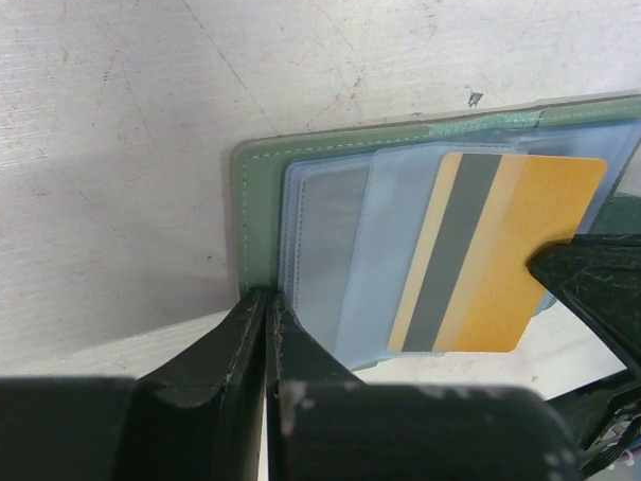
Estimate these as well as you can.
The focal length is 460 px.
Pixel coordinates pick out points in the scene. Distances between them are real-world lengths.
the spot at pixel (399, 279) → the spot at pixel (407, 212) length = 1 in.
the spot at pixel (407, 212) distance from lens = 6 in.
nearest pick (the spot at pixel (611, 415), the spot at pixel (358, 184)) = The spot at pixel (358, 184).
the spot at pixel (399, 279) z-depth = 7 in.
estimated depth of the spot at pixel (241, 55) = 4 in.
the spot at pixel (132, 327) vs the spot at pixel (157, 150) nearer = The spot at pixel (157, 150).
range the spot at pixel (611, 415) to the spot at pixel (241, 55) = 17 in.
